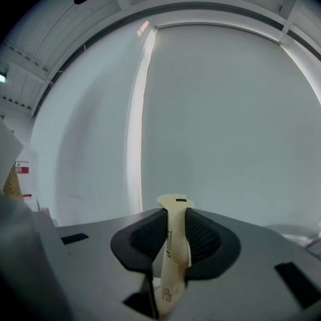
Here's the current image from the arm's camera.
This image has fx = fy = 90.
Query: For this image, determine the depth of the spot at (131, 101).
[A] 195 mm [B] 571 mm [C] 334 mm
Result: [C] 334 mm
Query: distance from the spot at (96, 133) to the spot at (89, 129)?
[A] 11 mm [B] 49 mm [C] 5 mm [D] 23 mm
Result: [D] 23 mm
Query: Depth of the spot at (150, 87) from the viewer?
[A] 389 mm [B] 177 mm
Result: [A] 389 mm
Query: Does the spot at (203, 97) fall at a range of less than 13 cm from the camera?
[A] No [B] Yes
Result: [A] No
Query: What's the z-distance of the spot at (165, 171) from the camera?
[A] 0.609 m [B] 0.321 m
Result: [B] 0.321 m
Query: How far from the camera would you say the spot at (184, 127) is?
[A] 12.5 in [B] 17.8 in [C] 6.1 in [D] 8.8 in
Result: [A] 12.5 in
